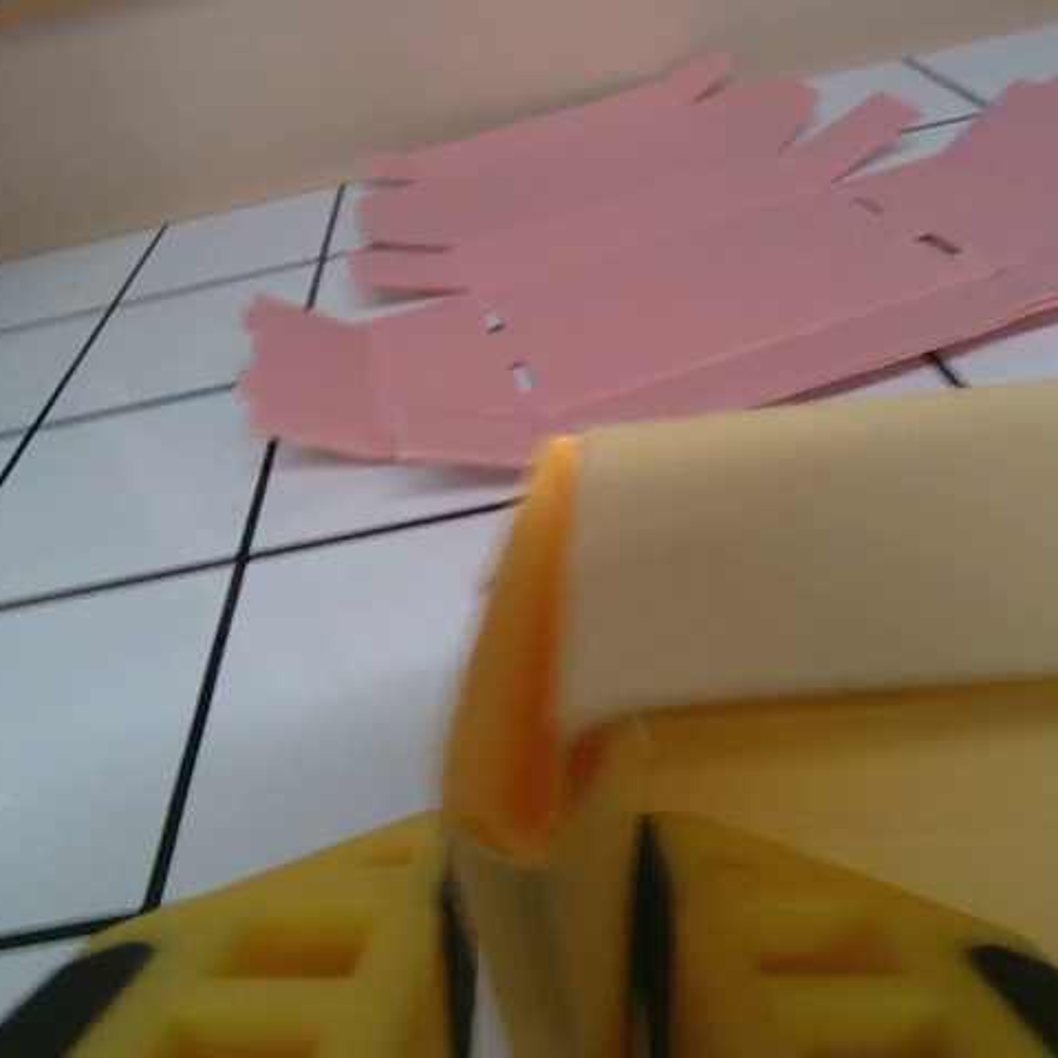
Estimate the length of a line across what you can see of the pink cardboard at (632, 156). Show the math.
Actual span ≈ 20.9 cm
Edge pixels: (368, 236), (814, 102)
Apparent span = √((814 - 368)² + (236 - 102)²) = 466 px
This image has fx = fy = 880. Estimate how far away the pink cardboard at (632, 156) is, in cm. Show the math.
Distance = focal length × actual span / apparent span = 880 × 20.9 / 466 = 39.5 cm
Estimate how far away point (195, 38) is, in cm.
44.8
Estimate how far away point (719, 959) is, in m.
0.06
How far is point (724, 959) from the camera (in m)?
0.06
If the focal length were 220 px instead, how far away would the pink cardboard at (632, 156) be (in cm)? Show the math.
Distance = focal length × actual span / apparent span = 220 × 20.9 / 466 = 9.9 cm
